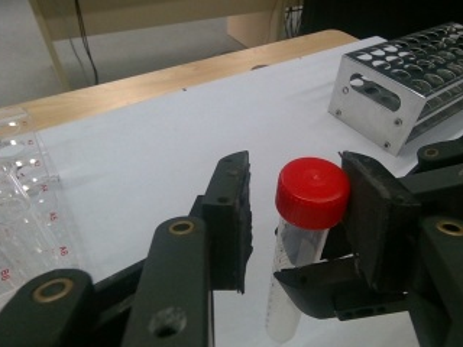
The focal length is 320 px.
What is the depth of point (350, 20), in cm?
130.0
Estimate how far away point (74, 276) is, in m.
0.061
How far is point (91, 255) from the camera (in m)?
0.227
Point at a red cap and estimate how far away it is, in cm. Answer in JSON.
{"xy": [313, 190], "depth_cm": 9.1}
